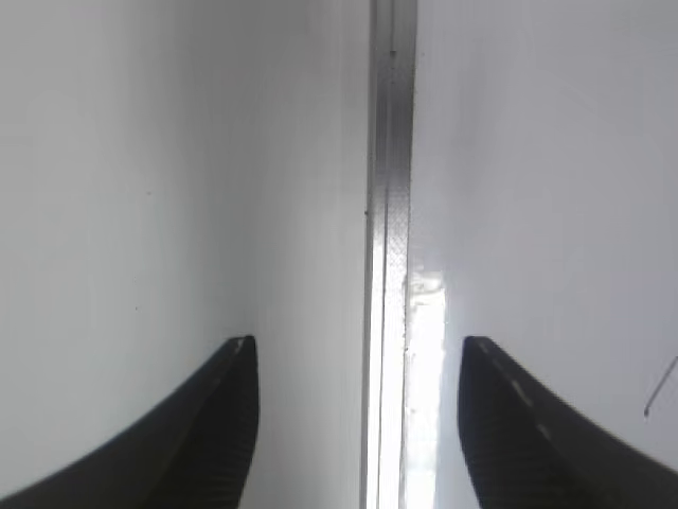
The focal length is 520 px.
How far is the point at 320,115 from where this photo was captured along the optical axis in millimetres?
240

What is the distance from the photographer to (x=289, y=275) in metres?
0.248

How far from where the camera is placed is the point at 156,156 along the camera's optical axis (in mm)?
246

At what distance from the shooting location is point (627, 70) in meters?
0.216

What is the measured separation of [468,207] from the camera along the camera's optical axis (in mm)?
230

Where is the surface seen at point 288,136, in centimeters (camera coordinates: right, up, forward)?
(-2.5, 4.8, 24.3)

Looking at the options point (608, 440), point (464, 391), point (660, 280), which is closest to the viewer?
point (608, 440)

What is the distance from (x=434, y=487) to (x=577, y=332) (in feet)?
0.330

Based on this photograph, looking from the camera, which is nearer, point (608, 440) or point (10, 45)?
point (608, 440)

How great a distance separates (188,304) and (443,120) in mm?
146

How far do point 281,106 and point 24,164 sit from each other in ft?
0.411

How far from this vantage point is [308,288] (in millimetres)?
248

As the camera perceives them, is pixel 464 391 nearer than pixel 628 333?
Yes

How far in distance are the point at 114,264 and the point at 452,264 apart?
160 mm

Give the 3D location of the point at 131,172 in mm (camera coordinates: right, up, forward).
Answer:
(-99, 32, 247)

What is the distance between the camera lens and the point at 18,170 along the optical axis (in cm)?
24.9

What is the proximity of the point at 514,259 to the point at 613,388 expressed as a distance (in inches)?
2.85

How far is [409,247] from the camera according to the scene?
0.239 meters

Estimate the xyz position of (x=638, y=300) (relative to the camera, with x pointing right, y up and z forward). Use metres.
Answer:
(0.127, -0.026, 0.226)

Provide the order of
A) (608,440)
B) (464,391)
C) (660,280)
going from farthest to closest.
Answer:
(660,280), (464,391), (608,440)

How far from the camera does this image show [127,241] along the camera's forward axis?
25.0 centimetres

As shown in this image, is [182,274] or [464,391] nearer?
[464,391]

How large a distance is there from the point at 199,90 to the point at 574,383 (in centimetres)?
21.7
